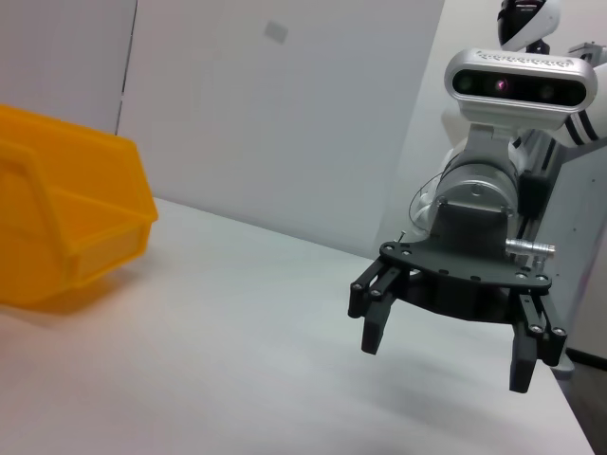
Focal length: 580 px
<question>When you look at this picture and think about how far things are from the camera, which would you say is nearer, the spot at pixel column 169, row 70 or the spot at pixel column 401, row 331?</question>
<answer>the spot at pixel column 401, row 331</answer>
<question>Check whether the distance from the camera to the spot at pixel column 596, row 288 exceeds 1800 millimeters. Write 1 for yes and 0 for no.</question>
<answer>1</answer>
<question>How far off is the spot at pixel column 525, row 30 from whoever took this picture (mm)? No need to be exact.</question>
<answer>1880 millimeters</answer>
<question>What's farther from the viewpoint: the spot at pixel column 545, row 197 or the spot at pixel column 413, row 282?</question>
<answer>the spot at pixel column 545, row 197</answer>
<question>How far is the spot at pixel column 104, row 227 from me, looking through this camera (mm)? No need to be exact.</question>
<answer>517 millimeters</answer>
